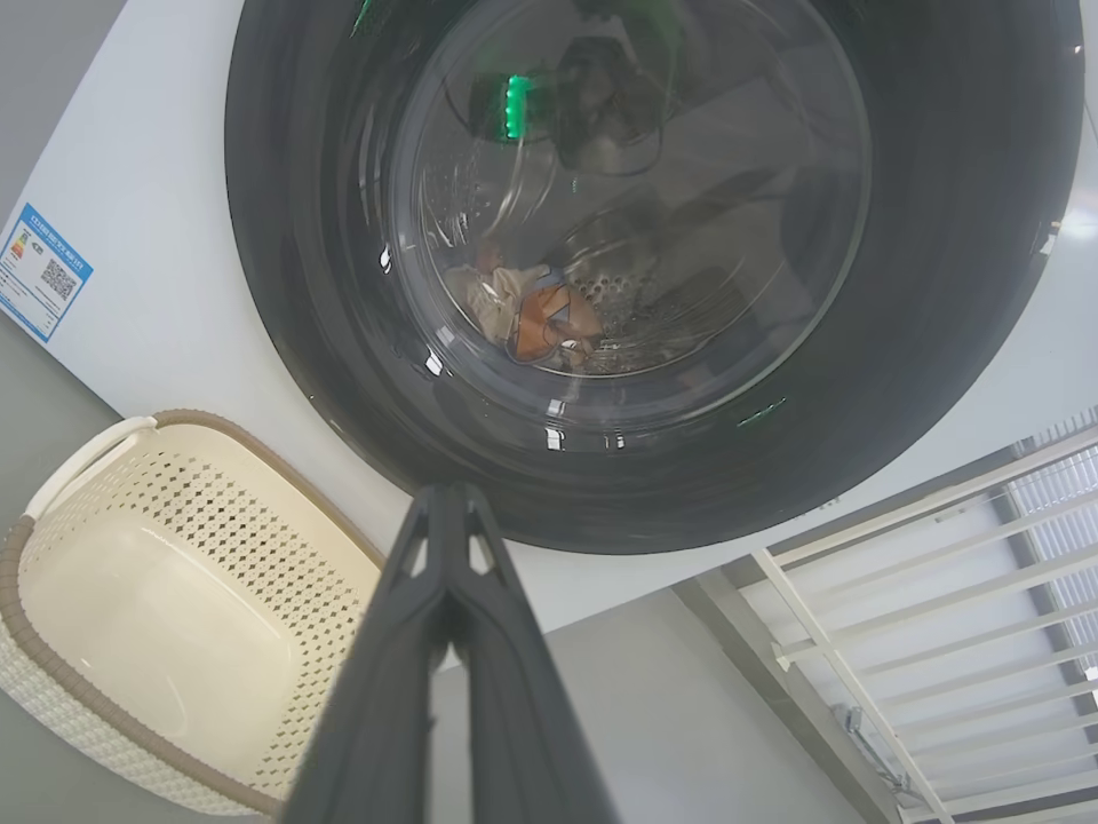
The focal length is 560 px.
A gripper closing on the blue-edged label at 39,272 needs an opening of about 6.7 centimetres.
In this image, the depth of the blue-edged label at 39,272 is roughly 43.9 centimetres.
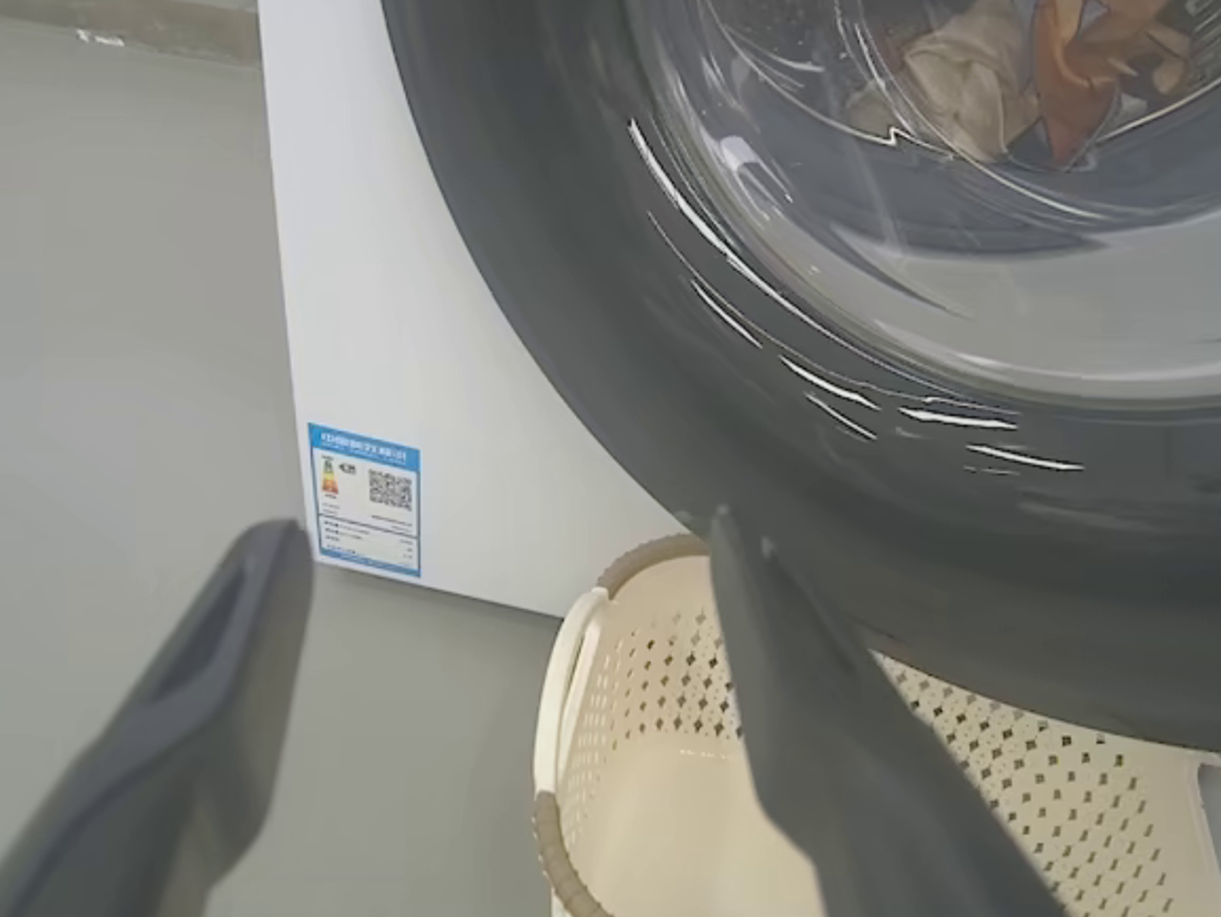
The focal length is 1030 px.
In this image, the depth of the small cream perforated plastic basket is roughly 52.3 centimetres.
